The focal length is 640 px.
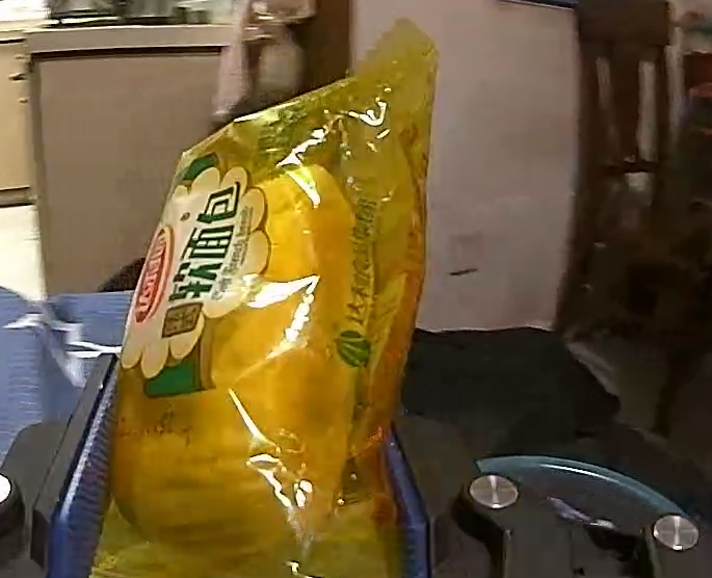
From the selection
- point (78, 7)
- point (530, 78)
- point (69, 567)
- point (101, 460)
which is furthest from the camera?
point (78, 7)

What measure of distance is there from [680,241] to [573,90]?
437 mm

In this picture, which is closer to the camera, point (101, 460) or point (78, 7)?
point (101, 460)

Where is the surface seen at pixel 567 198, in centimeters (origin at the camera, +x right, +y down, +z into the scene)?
(53.3, -21.1, 153.3)

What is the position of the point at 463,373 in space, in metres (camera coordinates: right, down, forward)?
(0.212, 0.168, 1.244)

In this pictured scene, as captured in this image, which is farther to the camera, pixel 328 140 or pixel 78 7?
pixel 78 7

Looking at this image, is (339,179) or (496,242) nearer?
(339,179)

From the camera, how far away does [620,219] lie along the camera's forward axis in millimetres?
1519

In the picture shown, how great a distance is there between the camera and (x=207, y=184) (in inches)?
4.29

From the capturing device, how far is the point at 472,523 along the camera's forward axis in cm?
8.1

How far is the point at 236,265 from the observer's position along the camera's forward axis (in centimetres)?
9.8

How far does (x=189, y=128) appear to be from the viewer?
130.4 centimetres

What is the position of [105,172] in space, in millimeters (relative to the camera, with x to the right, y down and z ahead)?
(-525, -242, 1258)

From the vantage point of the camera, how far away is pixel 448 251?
1401mm

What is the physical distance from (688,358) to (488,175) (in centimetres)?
61.4

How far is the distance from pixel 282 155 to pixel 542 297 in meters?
1.588

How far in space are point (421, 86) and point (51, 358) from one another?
0.551m

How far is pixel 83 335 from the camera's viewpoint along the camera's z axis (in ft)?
2.251

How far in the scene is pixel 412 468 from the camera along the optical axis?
0.091 meters

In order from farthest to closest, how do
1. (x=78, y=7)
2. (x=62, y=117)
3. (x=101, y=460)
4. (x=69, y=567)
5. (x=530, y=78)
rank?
1. (x=78, y=7)
2. (x=530, y=78)
3. (x=62, y=117)
4. (x=101, y=460)
5. (x=69, y=567)

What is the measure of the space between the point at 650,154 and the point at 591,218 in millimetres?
269

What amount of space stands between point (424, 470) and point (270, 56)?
1.124 meters

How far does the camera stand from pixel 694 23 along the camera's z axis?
59.25 inches
